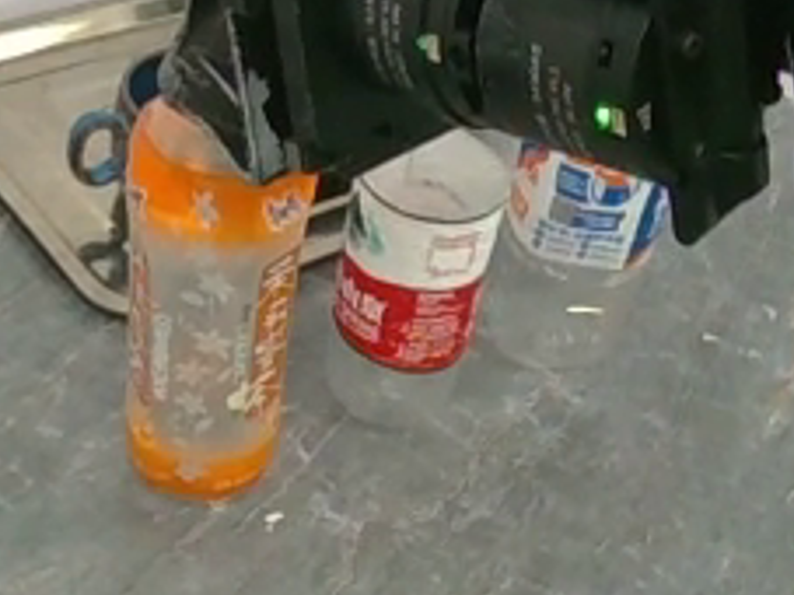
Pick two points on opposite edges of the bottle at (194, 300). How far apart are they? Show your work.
Real size ≈ 6.0 cm
Edges: (129, 291), (289, 314)
Apparent size = √((289 - 129)² + (314 - 291)²) = 162 px
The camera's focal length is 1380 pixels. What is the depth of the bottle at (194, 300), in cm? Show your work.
Depth = focal length · real size / apparent size = 1380 · 6.0 / 162 = 51.1 cm
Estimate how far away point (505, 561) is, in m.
0.60
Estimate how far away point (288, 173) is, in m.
0.40
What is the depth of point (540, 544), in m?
0.61
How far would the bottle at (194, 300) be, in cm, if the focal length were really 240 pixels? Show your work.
Depth = focal length · real size / apparent size = 240 · 6.0 / 162 = 8.9 cm
